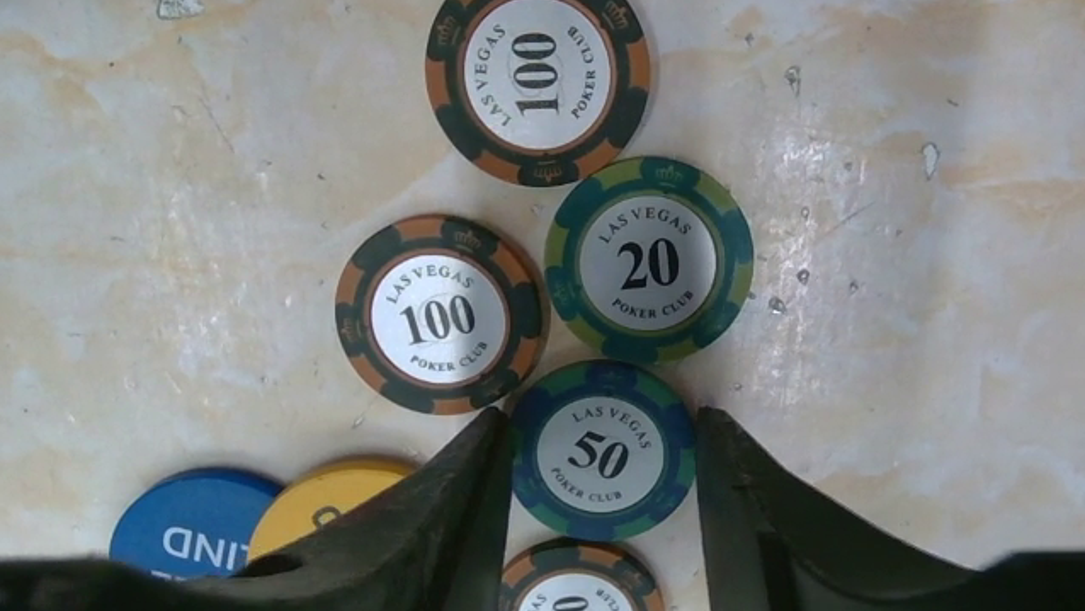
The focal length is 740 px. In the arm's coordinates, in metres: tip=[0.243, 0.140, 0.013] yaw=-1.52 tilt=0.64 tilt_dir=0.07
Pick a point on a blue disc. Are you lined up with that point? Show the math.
Blue disc: pixel (186, 528)
Going straight down, the gripper lands at: (610, 422)
Offset right in the picture ≈ -0.089 m
Offset up in the picture ≈ -0.024 m
Picture right, in the arm's axes = (cos(yaw), sin(yaw)) = (cos(-1.52), sin(-1.52)) = (0.051, -0.999)
Picture up, in the arm's axes = (-sin(yaw), cos(yaw)) = (0.999, 0.051)
Move = offset right · picture right + offset up · picture up = -0.089 · (0.051, -0.999) + (-0.024) · (0.999, 0.051) = (-0.029, 0.088) m
Goal = tip + move = (0.243, 0.140) + (-0.029, 0.088) = (0.214, 0.228) m
Distance to move = √((-0.029)² + 0.088²) = 0.093 m
Lined up (within 0.02 m)? 0.093 ≥ 0.02, so no
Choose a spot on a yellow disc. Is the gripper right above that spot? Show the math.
Yellow disc: pixel (340, 485)
Going straight down, the gripper lands at: (610, 422)
Offset right in the picture ≈ -0.055 m
Offset up in the picture ≈ -0.013 m
Picture right, in the arm's axes = (cos(yaw), sin(yaw)) = (cos(-1.52), sin(-1.52)) = (0.051, -0.999)
Picture up, in the arm's axes = (-sin(yaw), cos(yaw)) = (0.999, 0.051)
Move = offset right · picture right + offset up · picture up = -0.055 · (0.051, -0.999) + (-0.013) · (0.999, 0.051) = (-0.016, 0.054) m
Goal = tip + move = (0.243, 0.140) + (-0.016, 0.054) = (0.227, 0.194) m
Distance to move = √((-0.016)² + 0.054²) = 0.056 m
Lined up (within 0.02 m)? 0.056 ≥ 0.02, so no
